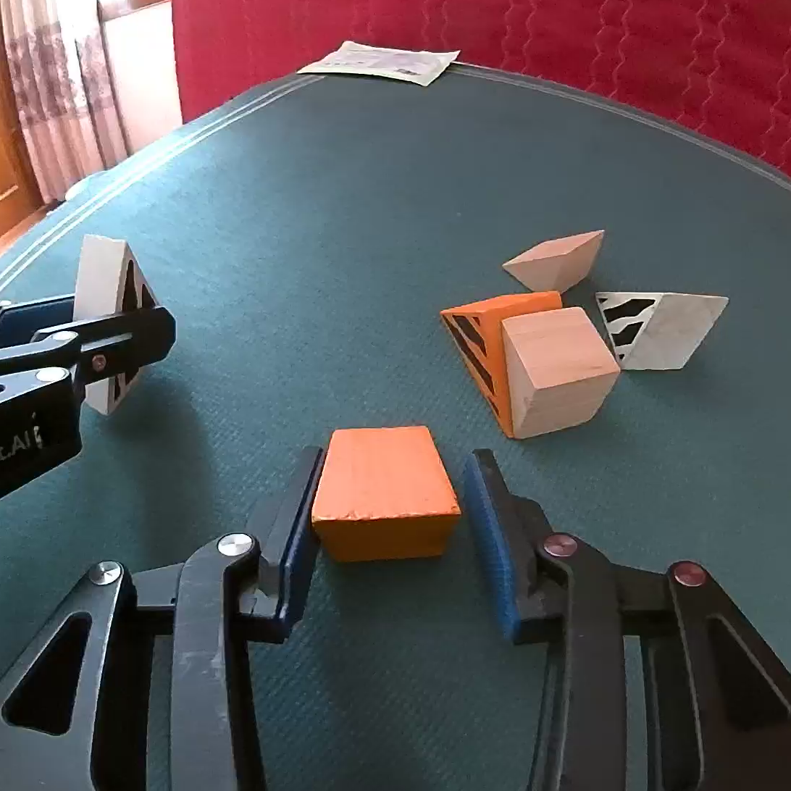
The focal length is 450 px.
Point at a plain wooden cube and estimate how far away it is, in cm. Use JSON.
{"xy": [560, 374], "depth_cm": 11.9}
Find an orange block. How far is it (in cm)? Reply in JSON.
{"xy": [386, 490], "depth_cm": 9.6}
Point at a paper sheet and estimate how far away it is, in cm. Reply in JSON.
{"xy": [386, 63], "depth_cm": 38.8}
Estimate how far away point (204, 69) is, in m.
0.633
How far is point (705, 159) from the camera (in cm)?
28.8
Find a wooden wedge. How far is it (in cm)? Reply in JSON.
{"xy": [560, 262], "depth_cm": 15.9}
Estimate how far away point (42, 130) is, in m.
1.358
